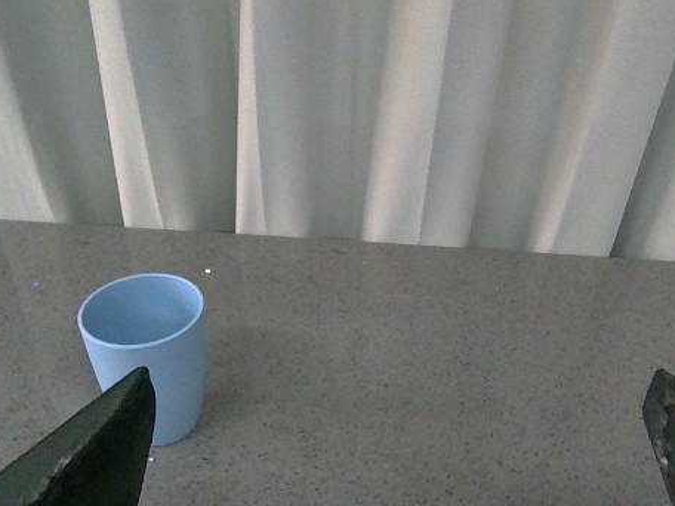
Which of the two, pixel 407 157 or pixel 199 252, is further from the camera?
pixel 199 252

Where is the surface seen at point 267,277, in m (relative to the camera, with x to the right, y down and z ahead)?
(-0.073, 0.025, 0.613)

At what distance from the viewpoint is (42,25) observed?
589 mm

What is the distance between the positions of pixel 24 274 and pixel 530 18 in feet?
1.838

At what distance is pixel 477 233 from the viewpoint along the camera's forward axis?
2.229ft

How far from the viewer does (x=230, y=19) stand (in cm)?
58.5

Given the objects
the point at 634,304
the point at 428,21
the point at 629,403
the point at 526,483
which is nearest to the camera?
the point at 526,483

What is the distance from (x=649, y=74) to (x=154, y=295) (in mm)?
478

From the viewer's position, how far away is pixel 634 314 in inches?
22.37

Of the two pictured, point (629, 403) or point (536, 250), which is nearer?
point (629, 403)

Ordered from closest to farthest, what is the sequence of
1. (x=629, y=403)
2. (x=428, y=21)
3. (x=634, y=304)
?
(x=629, y=403) < (x=428, y=21) < (x=634, y=304)

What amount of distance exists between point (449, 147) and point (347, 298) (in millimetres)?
185

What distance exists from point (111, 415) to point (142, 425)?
0.037 ft

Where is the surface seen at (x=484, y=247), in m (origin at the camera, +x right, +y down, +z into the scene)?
(0.171, -0.006, 0.688)

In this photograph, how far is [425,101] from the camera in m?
0.569

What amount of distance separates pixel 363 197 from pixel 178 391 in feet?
1.130

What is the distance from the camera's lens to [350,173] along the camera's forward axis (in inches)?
25.96

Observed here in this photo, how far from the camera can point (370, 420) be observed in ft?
1.439

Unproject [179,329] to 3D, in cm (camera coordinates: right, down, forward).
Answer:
(-11.4, 5.5, 42.8)

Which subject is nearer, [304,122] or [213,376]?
[213,376]

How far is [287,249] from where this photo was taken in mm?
665

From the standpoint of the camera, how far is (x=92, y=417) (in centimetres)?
8.3

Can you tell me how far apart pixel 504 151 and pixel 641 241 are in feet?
0.656
